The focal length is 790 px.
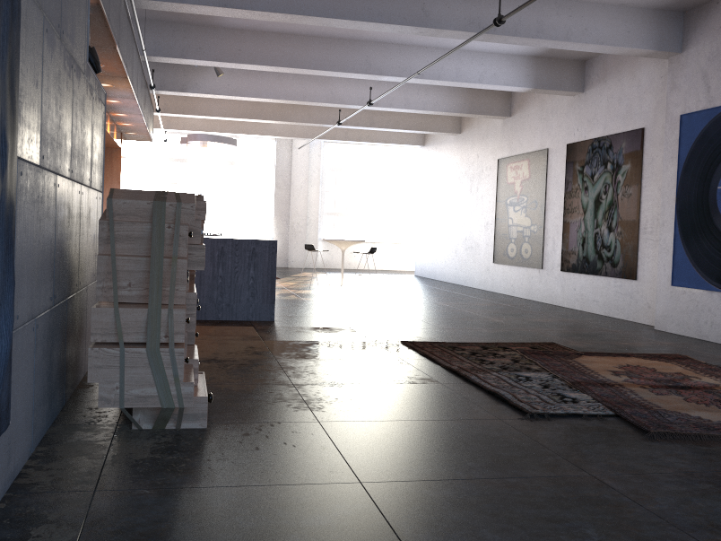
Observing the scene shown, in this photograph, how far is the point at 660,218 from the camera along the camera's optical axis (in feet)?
33.3

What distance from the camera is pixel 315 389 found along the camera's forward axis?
17.9 ft

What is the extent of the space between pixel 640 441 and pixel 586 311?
27.1 ft

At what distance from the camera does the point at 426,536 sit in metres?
2.87

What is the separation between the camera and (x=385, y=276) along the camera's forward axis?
20.2 meters

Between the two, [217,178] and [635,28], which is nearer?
[635,28]

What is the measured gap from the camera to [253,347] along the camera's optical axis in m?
7.27

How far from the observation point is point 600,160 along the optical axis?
39.7 feet

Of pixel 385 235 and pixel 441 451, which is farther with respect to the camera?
pixel 385 235

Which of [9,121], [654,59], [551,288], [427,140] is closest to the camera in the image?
[9,121]

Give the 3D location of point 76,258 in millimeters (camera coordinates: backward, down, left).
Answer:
(-5017, -74, 1793)

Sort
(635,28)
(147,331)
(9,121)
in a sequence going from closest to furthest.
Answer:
1. (9,121)
2. (147,331)
3. (635,28)

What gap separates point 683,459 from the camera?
4040 mm

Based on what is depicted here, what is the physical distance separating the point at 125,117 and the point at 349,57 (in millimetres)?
3542

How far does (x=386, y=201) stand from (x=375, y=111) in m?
6.40

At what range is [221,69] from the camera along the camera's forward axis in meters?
14.3

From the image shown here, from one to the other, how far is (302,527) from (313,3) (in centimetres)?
705

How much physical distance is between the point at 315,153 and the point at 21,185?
20.2 m

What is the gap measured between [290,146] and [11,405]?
66.6ft

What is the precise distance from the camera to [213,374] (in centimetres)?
586

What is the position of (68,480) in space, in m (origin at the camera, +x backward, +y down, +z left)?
(-3.34, 0.88, 1.22)

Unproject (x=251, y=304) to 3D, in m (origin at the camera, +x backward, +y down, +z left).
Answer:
(-9.38, 0.40, 1.29)

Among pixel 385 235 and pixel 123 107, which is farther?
pixel 385 235
